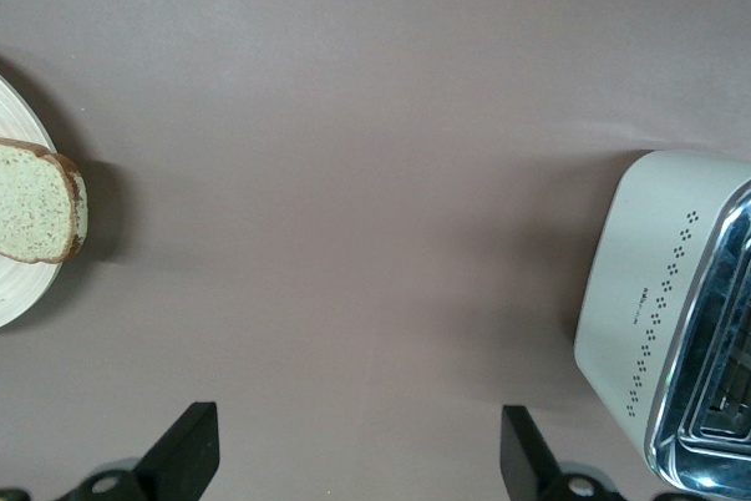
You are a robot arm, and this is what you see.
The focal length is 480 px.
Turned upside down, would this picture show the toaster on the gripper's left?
yes

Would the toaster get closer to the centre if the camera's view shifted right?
yes

